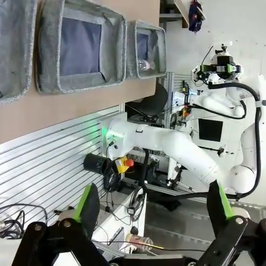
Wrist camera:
<question>Compare the depth of the baskets at 82,46 and point 108,78. Which is farther?</question>
<answer>point 108,78</answer>
<question>Can you estimate how far point 261,229 is from the baskets at 82,46?</question>
<answer>~0.569 meters</answer>
<question>How far into the scene is point 112,103, counting from the camera?</question>
<answer>~0.734 meters</answer>
